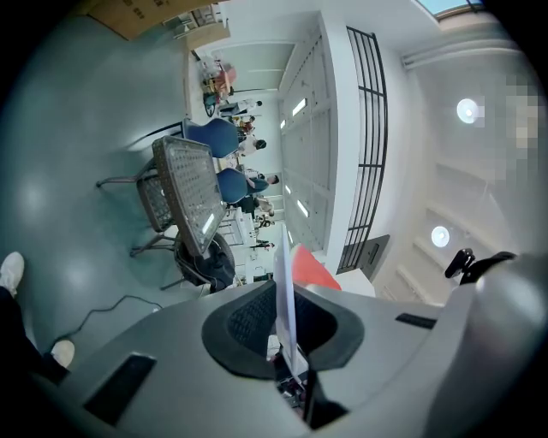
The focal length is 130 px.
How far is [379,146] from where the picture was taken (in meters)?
2.068

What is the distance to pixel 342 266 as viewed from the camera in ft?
11.961

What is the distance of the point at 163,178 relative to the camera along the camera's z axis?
0.455m

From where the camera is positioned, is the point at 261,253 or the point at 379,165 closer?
the point at 379,165

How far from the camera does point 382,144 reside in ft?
6.693

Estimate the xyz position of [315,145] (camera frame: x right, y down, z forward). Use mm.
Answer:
(1085, -1984, 3217)

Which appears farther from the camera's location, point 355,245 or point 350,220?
point 355,245

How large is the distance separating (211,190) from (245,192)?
749mm

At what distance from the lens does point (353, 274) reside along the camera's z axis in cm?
345.0

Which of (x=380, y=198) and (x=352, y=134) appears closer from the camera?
(x=352, y=134)

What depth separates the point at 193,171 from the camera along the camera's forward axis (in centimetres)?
68.0

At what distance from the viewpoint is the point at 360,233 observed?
10.185ft

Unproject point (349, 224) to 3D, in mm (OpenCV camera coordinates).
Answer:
(1810, 192, 2928)

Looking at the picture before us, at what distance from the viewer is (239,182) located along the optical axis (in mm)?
1610

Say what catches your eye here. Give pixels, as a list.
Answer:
- plate (283, 291)
- wedge (313, 269)

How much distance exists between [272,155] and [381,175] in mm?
5325

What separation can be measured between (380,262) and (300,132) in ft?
18.238

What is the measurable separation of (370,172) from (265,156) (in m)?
5.325
